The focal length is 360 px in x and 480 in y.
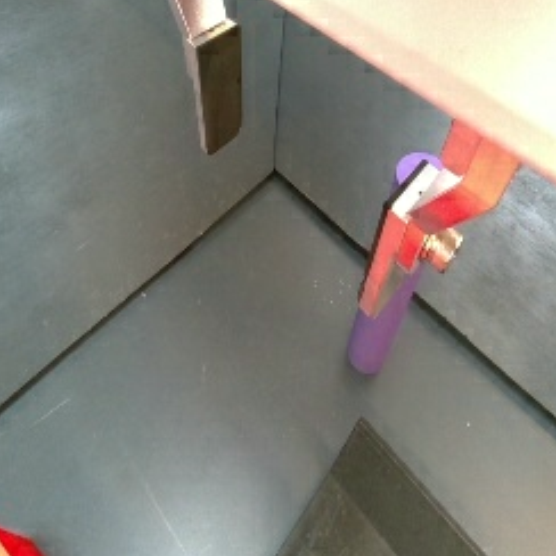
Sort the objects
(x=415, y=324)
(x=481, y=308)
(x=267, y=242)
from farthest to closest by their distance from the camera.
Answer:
(x=267, y=242)
(x=415, y=324)
(x=481, y=308)

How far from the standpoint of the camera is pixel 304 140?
0.393 metres

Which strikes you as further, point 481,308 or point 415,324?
point 415,324

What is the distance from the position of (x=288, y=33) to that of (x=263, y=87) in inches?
2.34

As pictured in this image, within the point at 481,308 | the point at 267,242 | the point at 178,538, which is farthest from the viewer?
the point at 267,242

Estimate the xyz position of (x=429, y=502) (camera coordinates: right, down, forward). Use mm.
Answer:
(97, 108, 230)

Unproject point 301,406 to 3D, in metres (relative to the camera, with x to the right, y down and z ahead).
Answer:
(0.019, 0.079, 0.293)

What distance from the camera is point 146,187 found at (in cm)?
33.2

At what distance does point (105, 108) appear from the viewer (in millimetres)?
310

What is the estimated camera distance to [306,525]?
0.247m

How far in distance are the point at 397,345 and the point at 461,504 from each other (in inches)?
4.03

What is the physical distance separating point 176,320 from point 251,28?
9.83 inches

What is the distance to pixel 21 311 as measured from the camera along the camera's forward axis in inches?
11.10

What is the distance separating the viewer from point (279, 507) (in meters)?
0.258

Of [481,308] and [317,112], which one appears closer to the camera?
[481,308]

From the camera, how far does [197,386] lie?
0.976ft

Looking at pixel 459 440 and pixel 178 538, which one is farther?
pixel 459 440

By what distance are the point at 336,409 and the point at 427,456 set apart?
73 mm

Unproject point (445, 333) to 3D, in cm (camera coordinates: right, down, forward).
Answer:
(15.2, 3.8, 32.8)

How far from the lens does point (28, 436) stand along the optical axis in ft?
0.898

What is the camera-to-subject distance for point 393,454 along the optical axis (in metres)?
0.243

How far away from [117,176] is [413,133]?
0.276 meters

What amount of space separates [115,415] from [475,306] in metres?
0.310
